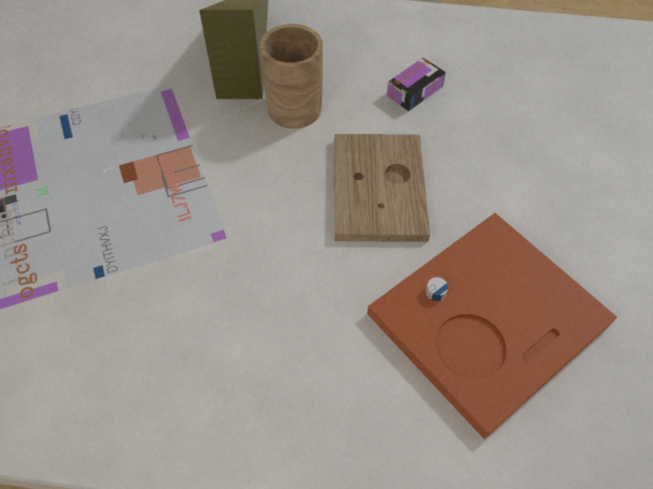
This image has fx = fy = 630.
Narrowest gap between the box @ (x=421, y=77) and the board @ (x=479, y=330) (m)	0.152m
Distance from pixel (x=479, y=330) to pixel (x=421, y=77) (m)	0.280m
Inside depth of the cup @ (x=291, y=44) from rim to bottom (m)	0.074m
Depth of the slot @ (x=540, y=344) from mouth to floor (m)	0.003m
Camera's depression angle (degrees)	57 deg
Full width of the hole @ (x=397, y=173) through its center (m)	0.024m
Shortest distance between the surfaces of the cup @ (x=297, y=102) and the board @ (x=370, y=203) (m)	0.032m
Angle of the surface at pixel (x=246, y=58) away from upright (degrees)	0 deg
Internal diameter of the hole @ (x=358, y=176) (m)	0.010m
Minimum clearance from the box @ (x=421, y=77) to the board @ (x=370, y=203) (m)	0.041m
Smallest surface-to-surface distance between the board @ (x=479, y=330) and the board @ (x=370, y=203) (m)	0.020m
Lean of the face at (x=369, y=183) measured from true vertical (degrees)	90 deg
